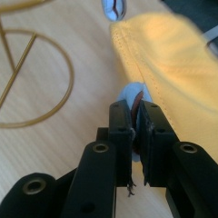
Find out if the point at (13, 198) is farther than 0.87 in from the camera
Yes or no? yes
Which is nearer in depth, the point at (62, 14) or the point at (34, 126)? point at (34, 126)
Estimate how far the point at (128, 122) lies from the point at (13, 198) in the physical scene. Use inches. 2.0
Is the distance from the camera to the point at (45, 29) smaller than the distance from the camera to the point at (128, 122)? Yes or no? no
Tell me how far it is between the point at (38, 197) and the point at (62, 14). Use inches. 13.9
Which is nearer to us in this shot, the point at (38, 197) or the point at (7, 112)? point at (38, 197)
